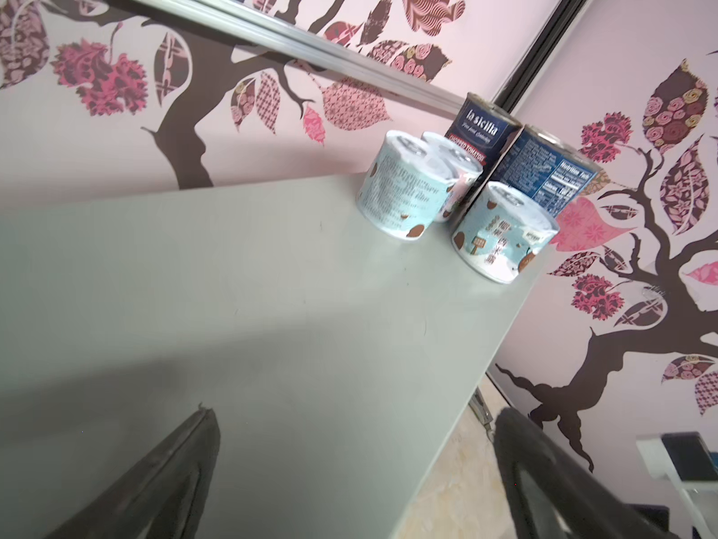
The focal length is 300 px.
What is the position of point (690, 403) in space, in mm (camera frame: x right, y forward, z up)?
(568, 536, -214)

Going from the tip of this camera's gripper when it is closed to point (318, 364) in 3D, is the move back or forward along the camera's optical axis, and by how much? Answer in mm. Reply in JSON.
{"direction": "forward", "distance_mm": 58}

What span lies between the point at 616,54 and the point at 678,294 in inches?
16.60

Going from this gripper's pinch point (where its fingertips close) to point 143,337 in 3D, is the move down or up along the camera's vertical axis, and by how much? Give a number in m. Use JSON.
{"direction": "up", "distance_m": 0.020}

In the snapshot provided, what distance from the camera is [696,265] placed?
0.510 meters

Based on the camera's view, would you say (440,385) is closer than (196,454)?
No

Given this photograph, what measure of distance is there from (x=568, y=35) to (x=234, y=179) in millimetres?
714

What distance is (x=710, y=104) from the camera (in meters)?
0.476

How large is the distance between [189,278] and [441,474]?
1.773 feet

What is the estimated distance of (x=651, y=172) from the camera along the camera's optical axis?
53.7 centimetres

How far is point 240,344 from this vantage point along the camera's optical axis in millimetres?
144

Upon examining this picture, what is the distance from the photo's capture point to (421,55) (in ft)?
1.716

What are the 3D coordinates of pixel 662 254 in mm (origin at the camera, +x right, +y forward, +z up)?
(533, 538, 25)

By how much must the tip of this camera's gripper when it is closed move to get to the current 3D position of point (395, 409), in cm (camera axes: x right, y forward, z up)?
(2.1, 6.0, -1.9)

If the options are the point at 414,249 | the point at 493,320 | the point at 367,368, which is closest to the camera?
the point at 367,368

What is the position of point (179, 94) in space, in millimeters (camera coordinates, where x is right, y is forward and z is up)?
(-238, 385, 216)

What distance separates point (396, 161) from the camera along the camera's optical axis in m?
0.244

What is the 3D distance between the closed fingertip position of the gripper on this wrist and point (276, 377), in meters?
0.057

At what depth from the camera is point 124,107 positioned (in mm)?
365

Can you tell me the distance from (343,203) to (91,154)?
0.359 meters

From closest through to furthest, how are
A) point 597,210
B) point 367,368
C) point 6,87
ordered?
point 367,368, point 6,87, point 597,210

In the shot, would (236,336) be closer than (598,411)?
Yes

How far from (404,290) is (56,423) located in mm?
188

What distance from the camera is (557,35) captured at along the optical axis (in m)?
0.603

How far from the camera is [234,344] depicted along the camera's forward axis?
0.467 feet

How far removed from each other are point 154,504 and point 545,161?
35.8 centimetres

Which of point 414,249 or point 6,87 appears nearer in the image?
point 414,249
